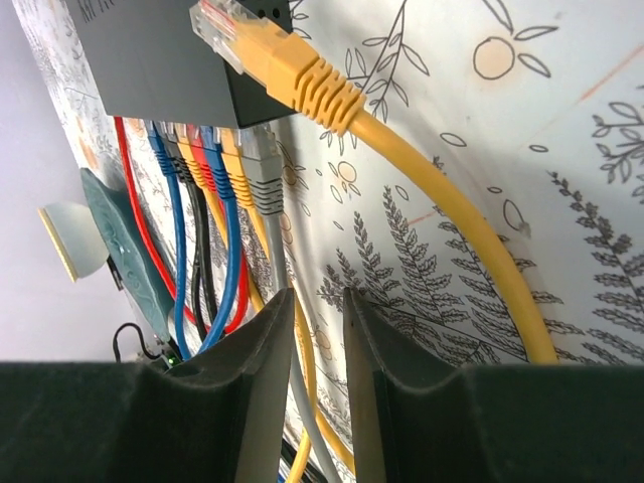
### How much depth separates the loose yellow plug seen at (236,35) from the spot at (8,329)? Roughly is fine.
57 centimeters.

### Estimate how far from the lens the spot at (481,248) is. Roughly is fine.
9 centimeters.

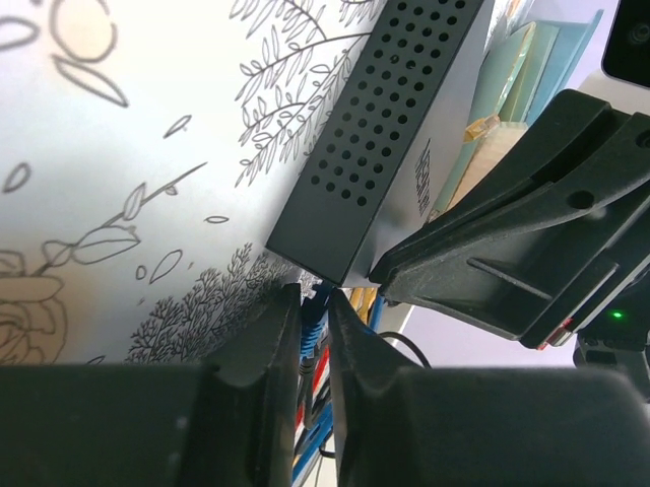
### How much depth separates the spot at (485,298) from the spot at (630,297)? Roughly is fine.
8 centimeters.

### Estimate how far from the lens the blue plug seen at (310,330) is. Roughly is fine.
15 centimeters.

